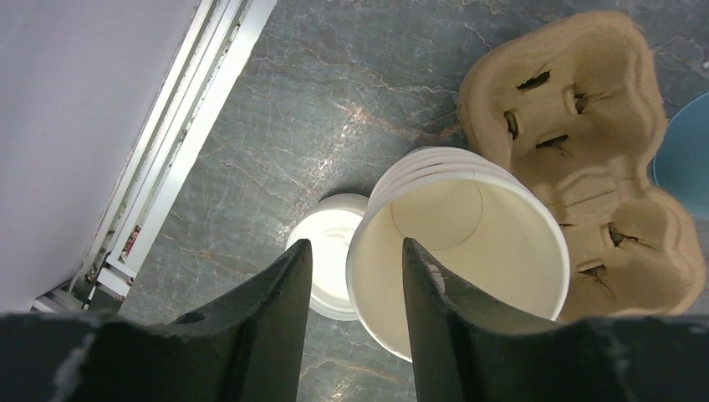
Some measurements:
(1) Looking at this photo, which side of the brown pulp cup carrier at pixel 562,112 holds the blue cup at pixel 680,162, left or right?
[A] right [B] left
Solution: [A] right
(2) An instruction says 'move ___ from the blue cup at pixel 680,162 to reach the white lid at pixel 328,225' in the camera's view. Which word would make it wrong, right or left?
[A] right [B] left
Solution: [A] right
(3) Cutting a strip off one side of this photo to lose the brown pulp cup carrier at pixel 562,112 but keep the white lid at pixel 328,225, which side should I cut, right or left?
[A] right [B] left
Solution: [A] right
